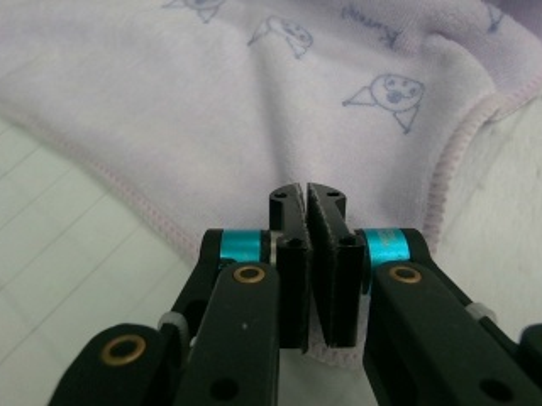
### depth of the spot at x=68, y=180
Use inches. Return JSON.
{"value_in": 5.1}

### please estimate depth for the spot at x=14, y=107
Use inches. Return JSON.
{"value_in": 5.8}

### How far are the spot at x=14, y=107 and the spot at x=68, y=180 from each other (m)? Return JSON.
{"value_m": 0.049}

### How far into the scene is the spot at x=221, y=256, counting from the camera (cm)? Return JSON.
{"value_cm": 8.1}

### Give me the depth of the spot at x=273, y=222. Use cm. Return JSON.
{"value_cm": 9.4}

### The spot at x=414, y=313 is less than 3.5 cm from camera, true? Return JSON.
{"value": false}

